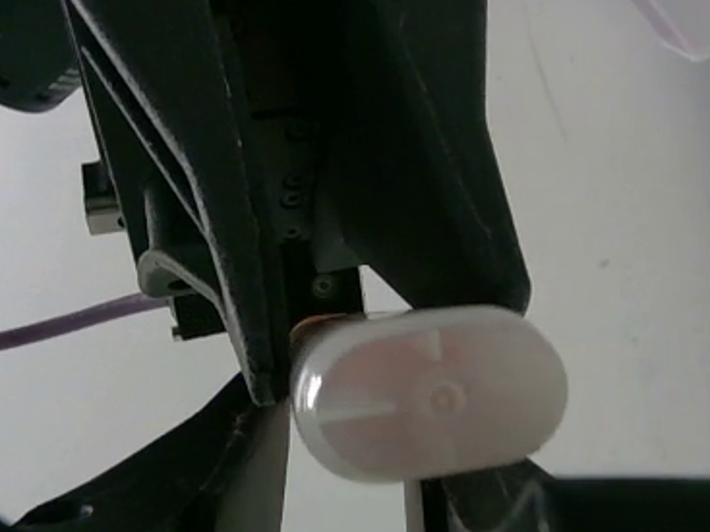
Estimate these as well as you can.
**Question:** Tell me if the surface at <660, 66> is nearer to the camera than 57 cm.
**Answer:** Nope

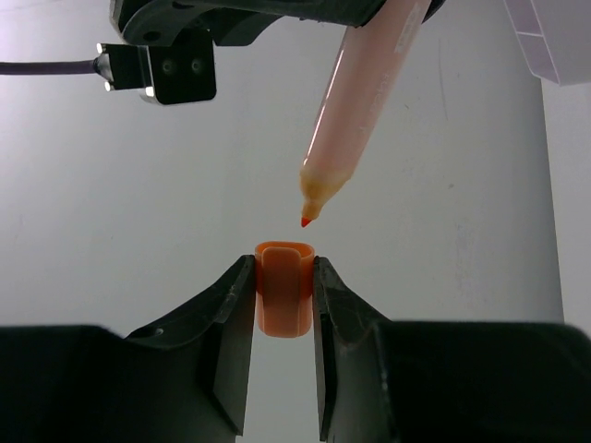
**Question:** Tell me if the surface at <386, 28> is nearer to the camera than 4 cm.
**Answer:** Nope

